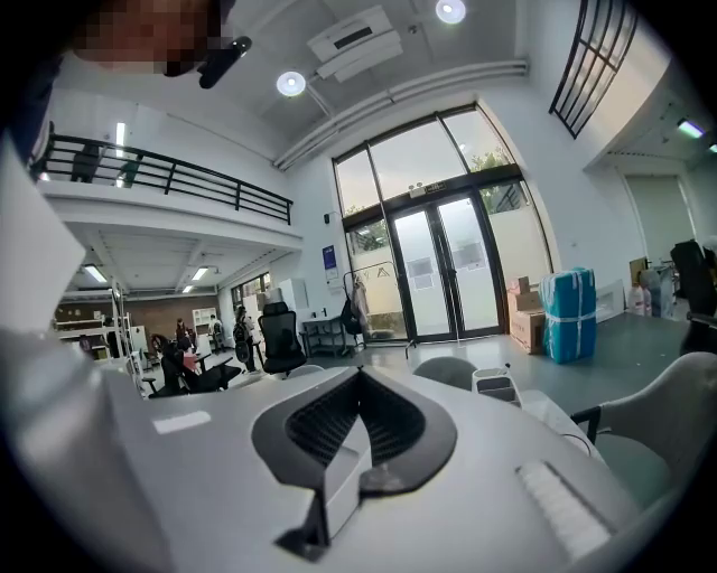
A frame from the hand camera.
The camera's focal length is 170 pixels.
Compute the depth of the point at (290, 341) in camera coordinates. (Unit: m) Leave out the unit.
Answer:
2.060
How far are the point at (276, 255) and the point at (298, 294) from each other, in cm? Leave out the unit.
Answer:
124.7
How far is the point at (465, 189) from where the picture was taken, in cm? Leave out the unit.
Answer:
226.1
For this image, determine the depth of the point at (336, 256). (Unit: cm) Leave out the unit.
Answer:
310.2
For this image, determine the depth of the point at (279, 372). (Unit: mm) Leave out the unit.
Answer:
1550
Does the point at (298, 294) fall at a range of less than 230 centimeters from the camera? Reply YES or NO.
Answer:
NO
